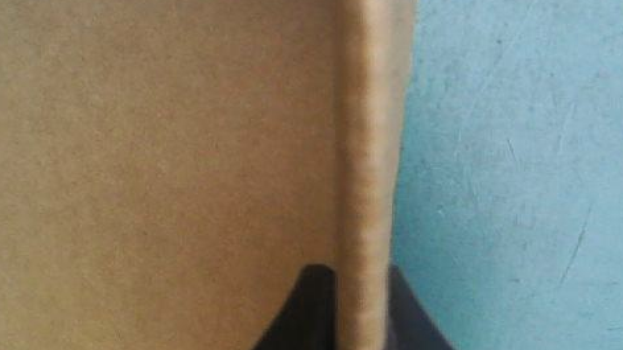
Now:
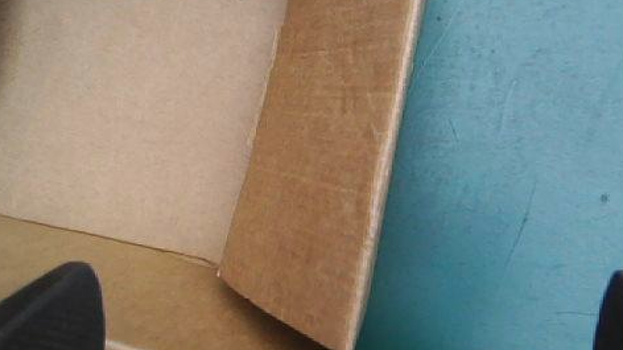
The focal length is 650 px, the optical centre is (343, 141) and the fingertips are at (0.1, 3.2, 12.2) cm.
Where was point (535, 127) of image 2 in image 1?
[592, 149]
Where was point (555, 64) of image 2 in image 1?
[613, 88]
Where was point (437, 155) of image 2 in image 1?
[495, 173]
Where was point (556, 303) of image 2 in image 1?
[609, 319]
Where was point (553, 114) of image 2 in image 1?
[611, 136]
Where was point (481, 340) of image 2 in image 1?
out of view
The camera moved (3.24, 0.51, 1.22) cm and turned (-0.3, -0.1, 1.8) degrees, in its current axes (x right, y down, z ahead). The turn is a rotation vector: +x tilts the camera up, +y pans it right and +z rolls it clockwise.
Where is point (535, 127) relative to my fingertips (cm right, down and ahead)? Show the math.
In image 1: (592, 149)
Lens distortion: small
Corrected for the turn = (592, 149) rotated by (0.3, 0.1, -1.8) degrees = (593, 138)
Parallax in x = 593 - 535 = 58 px
Pixels from centre = 593 - 343 = 250 px
Depth = (focal length * move right - pixels from centre * move ahead) / parallax = (650 * 3.24 - 250 * 1.22) / 58 = (2106 - 305) / 58 = 1801 / 58 = 31.1 cm
Right of the camera = (x - centre x) * depth / focal length = (535 - 343) * 31.1 / 650 = 9.2 cm
Down from the camera = (y - centre y) * depth / focal length = (127 - 141) * 31.1 / 650 = -0.7 cm
From the fingertips = (right, down, depth) - fingertips = (9.2, -0.7, 31.1) - (0.1, 3.2, 12.2) = (9.1, -3.9, 18.9) cm
Between the fingers? no
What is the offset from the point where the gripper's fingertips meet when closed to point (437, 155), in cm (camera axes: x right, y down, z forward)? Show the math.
In image 1: (495, 173)
Lens distortion: small
Corrected for the turn = (495, 173) rotated by (0.3, 0.1, -1.8) degrees = (497, 165)
Parallax in x = 497 - 437 = 60 px
Pixels from centre = 497 - 343 = 154 px
Depth = (focal length * move right - pixels from centre * move ahead) / parallax = (650 * 3.24 - 154 * 1.22) / 60 = (2106 - 187.88) / 60 = 1918.12 / 60 = 32.0 cm
Right of the camera = (x - centre x) * depth / focal length = (437 - 343) * 32.0 / 650 = 4.6 cm
Down from the camera = (y - centre y) * depth / focal length = (155 - 141) * 32.0 / 650 = 0.7 cm
From the fingertips = (right, down, depth) - fingertips = (4.6, 0.7, 32.0) - (0.1, 3.2, 12.2) = (4.5, -2.5, 19.8) cm
Between the fingers? no
